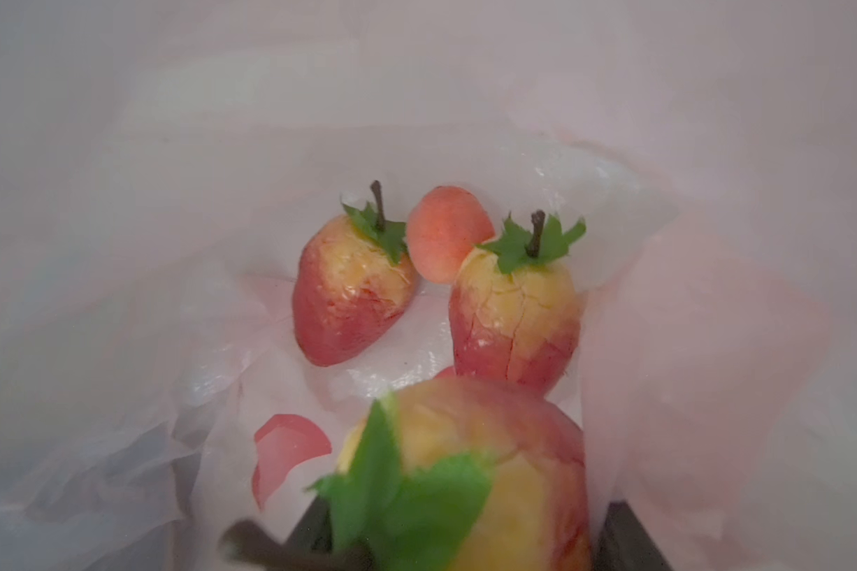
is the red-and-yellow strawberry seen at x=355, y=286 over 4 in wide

no

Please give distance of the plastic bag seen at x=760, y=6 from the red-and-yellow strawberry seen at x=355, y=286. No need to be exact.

9 in

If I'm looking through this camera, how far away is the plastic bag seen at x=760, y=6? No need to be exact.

9 in

